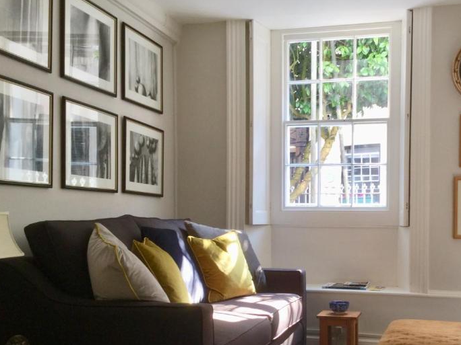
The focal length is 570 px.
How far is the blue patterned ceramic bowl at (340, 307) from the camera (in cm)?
421.5
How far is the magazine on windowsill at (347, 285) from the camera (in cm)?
469.1
